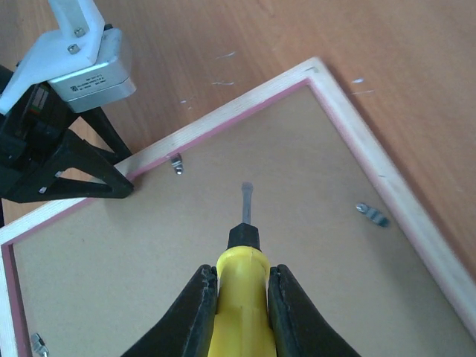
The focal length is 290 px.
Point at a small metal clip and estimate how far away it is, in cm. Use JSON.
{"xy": [177, 163], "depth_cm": 25.3}
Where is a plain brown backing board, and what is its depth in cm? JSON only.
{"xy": [103, 271], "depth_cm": 24.5}
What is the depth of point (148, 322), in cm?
22.3
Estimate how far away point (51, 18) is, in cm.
34.9
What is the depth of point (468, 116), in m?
0.212
